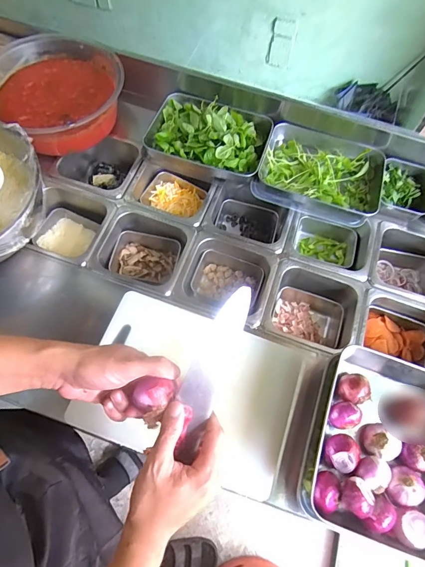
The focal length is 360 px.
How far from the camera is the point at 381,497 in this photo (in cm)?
50.1

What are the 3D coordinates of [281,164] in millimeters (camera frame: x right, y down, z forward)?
(155, -266, 809)

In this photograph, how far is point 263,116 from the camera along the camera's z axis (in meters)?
0.829

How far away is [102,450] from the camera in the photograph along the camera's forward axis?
1284mm

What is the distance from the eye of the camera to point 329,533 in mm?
1234

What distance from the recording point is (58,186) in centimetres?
77.3

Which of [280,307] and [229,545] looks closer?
[280,307]

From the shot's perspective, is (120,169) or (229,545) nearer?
(120,169)

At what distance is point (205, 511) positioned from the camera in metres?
1.246

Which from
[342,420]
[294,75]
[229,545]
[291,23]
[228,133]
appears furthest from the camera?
[294,75]

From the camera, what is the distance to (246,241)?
730 mm

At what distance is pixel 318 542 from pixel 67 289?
1.210m

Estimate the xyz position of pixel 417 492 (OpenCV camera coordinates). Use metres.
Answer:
(0.280, 0.285, 0.490)

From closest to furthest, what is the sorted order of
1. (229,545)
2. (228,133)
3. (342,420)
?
(342,420) → (228,133) → (229,545)

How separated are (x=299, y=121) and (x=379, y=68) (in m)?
1.303

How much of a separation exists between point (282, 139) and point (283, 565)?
1.314 m

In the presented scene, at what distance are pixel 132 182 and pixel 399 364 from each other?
626 mm

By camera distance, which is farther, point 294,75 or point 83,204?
point 294,75

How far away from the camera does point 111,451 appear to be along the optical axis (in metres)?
1.280

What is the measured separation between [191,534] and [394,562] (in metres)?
0.639

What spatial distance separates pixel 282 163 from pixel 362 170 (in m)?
0.180

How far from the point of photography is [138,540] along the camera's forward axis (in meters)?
0.355

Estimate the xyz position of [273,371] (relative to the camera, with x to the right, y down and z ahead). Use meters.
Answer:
(0.108, 0.157, 0.640)
